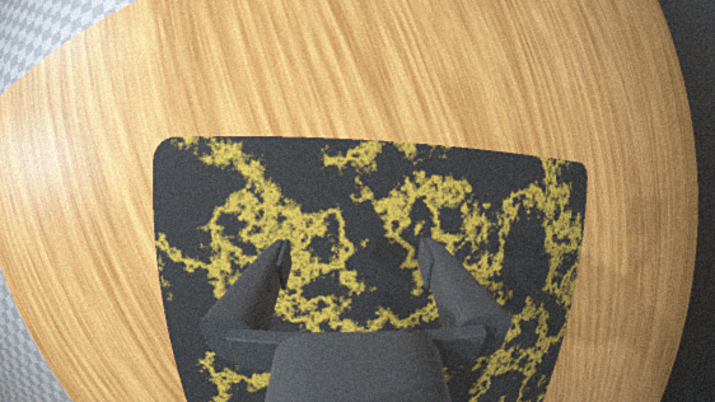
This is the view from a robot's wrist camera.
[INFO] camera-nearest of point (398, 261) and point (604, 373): Point (398, 261)
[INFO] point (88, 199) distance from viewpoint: 0.176 metres
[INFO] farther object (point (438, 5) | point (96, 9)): Point (96, 9)
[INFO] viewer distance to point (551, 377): 0.305 metres
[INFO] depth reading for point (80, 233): 0.175 metres
